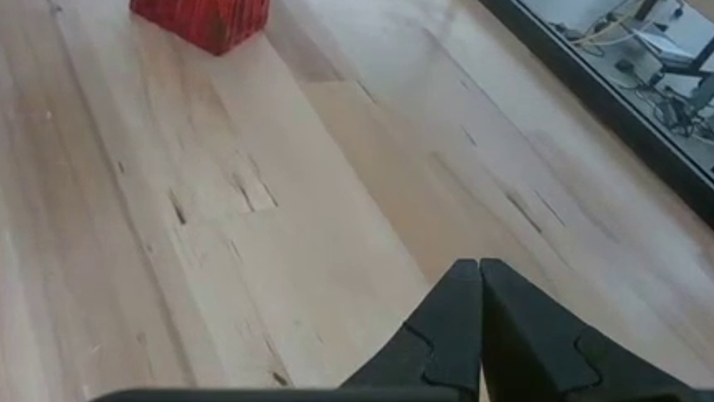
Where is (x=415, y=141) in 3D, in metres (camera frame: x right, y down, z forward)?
(0.032, -0.032, 0.288)

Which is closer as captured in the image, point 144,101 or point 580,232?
point 144,101

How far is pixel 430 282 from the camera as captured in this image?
224mm

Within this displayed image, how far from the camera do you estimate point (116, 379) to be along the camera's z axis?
0.164 metres

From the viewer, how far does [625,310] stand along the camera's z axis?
0.250 m

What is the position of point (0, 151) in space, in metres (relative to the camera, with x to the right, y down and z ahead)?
(-0.124, -0.018, 0.204)

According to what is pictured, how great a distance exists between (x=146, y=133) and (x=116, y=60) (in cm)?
4.9

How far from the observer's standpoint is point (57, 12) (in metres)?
0.265

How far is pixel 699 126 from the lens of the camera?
8.756 ft

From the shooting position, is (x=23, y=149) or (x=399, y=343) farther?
(x=23, y=149)

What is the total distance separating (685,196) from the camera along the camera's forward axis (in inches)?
13.43

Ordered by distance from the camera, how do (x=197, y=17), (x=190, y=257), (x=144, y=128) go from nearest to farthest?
1. (x=190, y=257)
2. (x=144, y=128)
3. (x=197, y=17)

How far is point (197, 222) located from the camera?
209 millimetres

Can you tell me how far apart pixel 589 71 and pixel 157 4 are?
300mm

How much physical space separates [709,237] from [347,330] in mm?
263

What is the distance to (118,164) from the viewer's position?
0.710 ft

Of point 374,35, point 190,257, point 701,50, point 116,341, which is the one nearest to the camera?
point 116,341

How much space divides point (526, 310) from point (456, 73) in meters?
0.298

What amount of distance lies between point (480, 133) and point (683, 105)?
3044 mm

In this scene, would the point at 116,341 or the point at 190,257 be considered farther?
the point at 190,257

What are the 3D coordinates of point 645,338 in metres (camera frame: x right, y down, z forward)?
(0.137, 0.065, 0.241)

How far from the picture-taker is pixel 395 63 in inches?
13.30

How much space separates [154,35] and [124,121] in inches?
2.63
